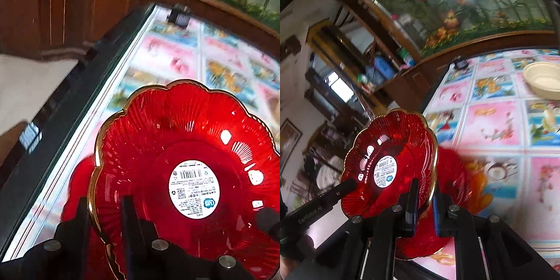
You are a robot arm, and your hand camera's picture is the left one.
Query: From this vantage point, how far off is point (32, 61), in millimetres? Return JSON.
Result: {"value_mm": 1468}
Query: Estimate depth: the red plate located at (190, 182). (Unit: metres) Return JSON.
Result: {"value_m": 0.16}
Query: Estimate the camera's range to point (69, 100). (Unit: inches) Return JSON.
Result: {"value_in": 11}
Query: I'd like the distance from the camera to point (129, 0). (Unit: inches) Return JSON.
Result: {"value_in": 47}
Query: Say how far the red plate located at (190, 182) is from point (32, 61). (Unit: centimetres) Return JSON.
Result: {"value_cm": 168}
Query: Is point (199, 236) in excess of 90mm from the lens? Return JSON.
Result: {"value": true}
